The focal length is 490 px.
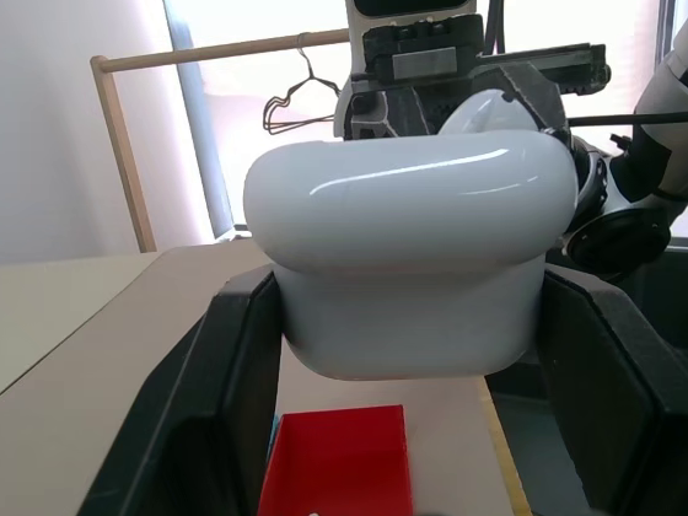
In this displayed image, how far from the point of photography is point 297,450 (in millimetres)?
292

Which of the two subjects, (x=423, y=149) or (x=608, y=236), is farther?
(x=608, y=236)

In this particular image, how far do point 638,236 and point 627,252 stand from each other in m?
0.01

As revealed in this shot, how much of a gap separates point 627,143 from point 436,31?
241 mm

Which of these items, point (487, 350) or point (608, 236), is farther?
point (608, 236)

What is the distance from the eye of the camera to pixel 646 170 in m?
0.30

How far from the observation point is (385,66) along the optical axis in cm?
14.6

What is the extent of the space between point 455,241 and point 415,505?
8.85 inches

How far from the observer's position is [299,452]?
29.1 centimetres

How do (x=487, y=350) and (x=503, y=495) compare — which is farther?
(x=503, y=495)

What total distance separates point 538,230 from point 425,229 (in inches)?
0.69

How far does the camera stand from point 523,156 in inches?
2.83

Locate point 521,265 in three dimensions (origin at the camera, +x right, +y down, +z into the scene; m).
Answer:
(0.031, 0.001, 0.083)

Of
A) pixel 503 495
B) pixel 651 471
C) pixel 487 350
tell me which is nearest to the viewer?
pixel 651 471

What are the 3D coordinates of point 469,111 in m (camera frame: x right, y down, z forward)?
(0.032, -0.038, 0.121)

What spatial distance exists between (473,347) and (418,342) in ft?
0.03

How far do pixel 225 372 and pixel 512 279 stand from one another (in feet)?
0.17

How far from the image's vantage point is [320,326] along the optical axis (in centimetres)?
9.2

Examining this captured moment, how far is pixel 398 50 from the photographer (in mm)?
144

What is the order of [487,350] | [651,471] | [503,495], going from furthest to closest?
[503,495] > [487,350] > [651,471]

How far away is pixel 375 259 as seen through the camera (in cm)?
7.7

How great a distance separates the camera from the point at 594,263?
1.125ft

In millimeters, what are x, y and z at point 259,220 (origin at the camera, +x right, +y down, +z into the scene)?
(-14, -6, 78)
